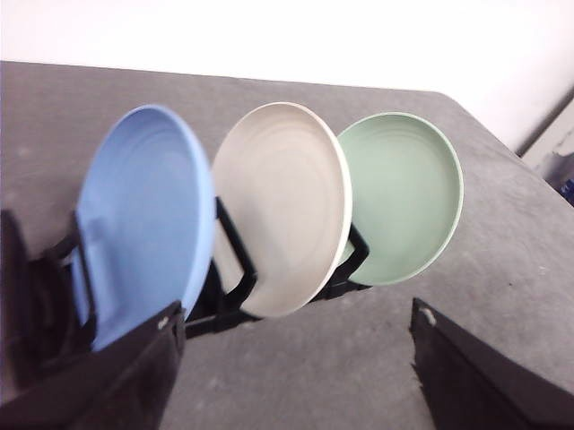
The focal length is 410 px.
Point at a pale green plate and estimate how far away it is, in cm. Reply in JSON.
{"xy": [404, 161], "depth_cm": 48.2}
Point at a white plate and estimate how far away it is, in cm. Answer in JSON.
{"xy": [282, 179], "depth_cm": 42.0}
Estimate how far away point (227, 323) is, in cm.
40.6
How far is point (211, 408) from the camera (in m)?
0.356
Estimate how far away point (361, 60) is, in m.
0.887
